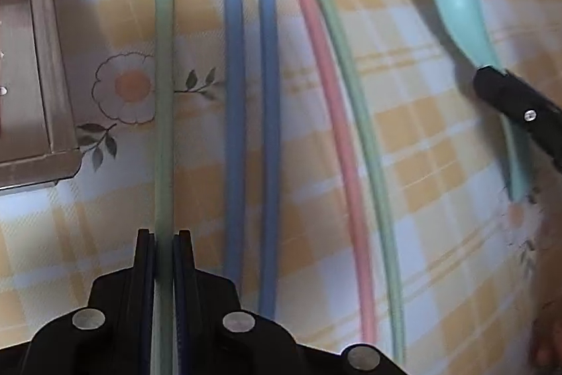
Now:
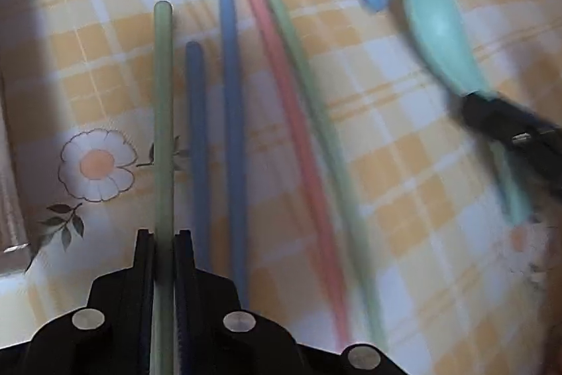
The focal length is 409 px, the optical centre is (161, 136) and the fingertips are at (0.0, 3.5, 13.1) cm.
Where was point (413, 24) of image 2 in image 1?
out of view
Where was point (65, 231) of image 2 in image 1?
[97, 152]
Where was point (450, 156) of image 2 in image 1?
[461, 124]
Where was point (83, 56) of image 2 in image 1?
out of view
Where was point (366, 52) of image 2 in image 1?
[389, 17]
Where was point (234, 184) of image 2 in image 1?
[268, 117]
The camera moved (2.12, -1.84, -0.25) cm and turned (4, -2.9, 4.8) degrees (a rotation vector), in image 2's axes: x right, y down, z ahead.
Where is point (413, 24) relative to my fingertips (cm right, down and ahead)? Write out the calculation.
Match in image 1: out of view, so can't triangulate
Estimated depth ≈ 17.7 cm
Right of the camera ≈ 13.1 cm
Down from the camera ≈ -5.8 cm
Offset = (right, down, depth) − fingertips = (13.1, -5.8, 17.7) − (0.0, 3.5, 13.1) = (13.1, -9.3, 4.6) cm
Is that point where the fingertips would close? no
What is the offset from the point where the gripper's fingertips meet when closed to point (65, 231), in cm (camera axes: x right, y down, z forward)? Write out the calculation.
Match in image 1: (97, 152)
Lens distortion: small
Without the rotation = (97, 152) rotated by (-4, 2.9, -4.8) degrees = (120, 185)
Parallax in x = 120 − 65 = 55 px
Pixels from centre = 120 − 161 = -41 px
Depth = (focal length × move right − pixels from centre × move ahead) ÷ parallax = (409 × 2.12 − (-41) × (-0.25)) ÷ 55 = (867.08 − 10.25) ÷ 55 = 856.83 ÷ 55 = 15.6 cm
Right of the camera ≈ -3.8 cm
Down from the camera ≈ 3.8 cm
Offset = (right, down, depth) − fingertips = (-3.8, 3.8, 15.6) − (0.0, 3.5, 13.1) = (-3.8, 0.3, 2.5) cm
Is that point where the fingertips would close? no
